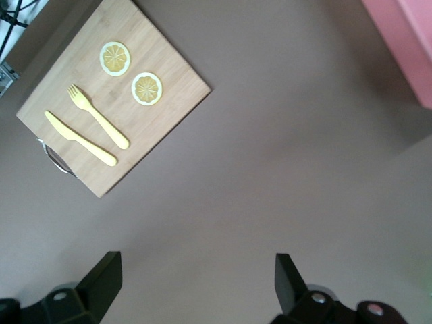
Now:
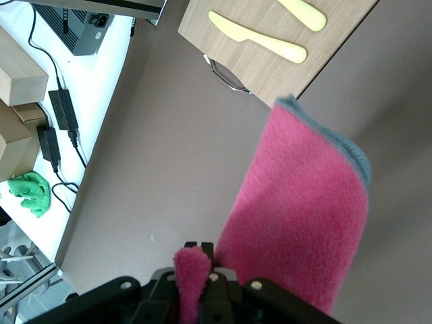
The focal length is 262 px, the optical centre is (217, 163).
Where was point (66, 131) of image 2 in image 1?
out of view
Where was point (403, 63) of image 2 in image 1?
[175, 179]
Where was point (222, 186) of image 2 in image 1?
[50, 245]
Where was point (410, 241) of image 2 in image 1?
[183, 290]
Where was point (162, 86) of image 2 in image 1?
out of view
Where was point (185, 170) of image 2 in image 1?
[15, 228]
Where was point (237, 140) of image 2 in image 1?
[65, 210]
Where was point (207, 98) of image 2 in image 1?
[41, 173]
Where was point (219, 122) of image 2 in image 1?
[50, 193]
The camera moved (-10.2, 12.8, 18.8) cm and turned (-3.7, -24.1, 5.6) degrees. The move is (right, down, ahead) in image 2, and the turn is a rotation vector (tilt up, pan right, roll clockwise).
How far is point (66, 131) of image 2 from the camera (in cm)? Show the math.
In image 1: out of view, so can't triangulate
Estimated depth ≈ 75.5 cm
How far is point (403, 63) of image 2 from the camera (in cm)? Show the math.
In image 1: (175, 179)
Lens distortion: small
Without the rotation = (175, 179) rotated by (3.7, 24.1, -5.6) degrees = (288, 161)
Disparity in x = 288 - 403 = -115 px
Pixels from centre = 288 - 217 = 71 px
Depth = (focal length × move right - pixels from centre × move ahead) / disparity = (262 × (-10.2) - 71 × 18.8) / (-115) = (-2672.4 - 1334.8) / (-115) = -4007.2 / (-115) = 34.8 cm
